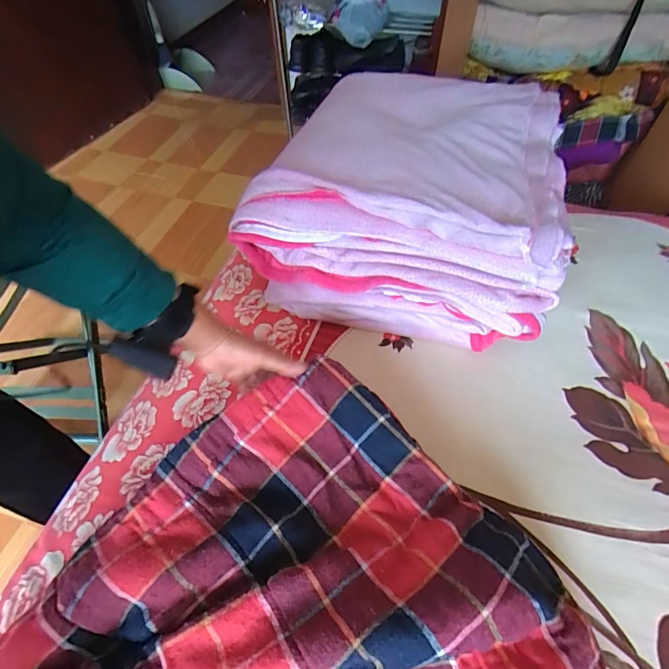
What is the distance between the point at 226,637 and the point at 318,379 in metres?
0.258

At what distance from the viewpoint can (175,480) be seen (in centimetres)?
44.6

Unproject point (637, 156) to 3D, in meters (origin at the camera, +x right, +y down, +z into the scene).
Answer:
(0.930, -0.548, 1.193)

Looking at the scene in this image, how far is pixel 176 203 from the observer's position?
1.576 meters

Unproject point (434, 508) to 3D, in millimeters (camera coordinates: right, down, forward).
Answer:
(109, 190, 424)

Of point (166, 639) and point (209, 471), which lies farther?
point (209, 471)

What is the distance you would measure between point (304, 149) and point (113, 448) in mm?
524

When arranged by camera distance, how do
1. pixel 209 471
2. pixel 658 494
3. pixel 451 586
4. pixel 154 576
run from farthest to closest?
pixel 658 494 > pixel 209 471 > pixel 154 576 > pixel 451 586

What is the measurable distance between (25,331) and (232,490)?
40.32 inches

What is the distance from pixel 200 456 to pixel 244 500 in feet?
0.234

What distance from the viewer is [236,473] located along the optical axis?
444mm

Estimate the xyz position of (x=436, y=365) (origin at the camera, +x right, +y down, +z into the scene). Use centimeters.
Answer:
(16.1, 4.9, 61.1)

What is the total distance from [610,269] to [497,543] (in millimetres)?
560

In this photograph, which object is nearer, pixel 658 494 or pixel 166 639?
pixel 166 639

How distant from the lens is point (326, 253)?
1.840 feet

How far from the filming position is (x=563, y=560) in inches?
17.73

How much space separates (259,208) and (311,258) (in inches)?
3.94

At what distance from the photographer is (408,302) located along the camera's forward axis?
0.563m

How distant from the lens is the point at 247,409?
46.5 cm

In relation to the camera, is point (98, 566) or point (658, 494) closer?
point (98, 566)

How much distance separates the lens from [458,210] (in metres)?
0.466

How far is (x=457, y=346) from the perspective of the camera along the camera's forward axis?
609mm

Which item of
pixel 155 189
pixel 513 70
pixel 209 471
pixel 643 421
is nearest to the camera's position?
pixel 209 471
